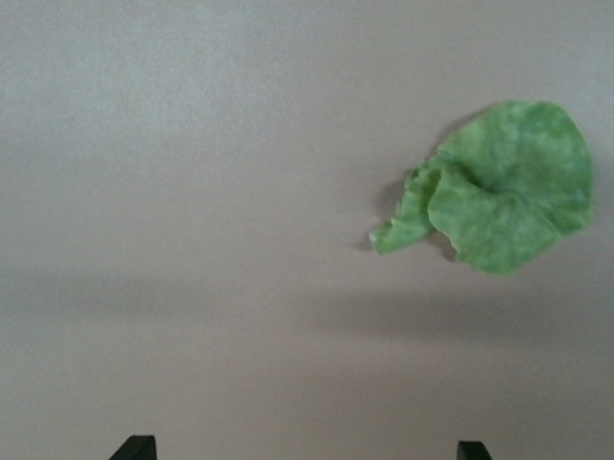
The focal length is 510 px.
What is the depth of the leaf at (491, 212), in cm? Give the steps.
True size ≈ 10.0 cm
Endpoints: (445, 140), (524, 263)
Apparent size = √((524 − 445)² + (263 − 140)²) = 146 px
Depth = focal length × true size ÷ apparent size = 510 × 10.0 ÷ 146 = 34.9 cm
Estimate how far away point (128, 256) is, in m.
0.35
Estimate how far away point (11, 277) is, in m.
0.36
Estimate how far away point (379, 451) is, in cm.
39.5
